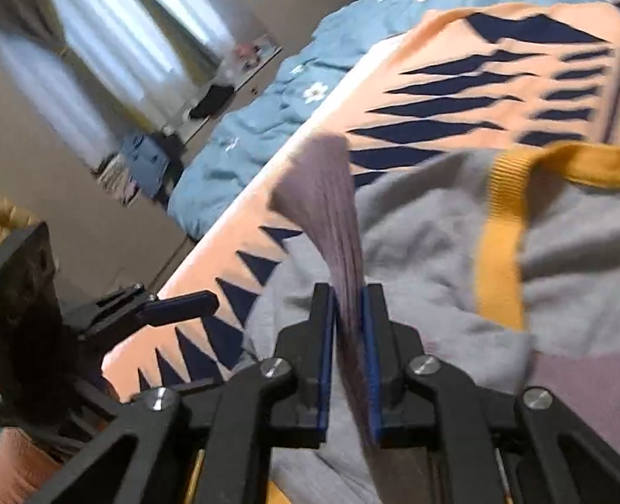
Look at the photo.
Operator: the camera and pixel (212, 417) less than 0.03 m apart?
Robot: no
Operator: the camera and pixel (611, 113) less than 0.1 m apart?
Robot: no
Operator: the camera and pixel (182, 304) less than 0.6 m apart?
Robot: yes
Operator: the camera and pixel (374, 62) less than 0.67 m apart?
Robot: yes
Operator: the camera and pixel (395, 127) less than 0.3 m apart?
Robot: no
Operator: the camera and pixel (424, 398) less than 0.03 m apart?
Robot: no
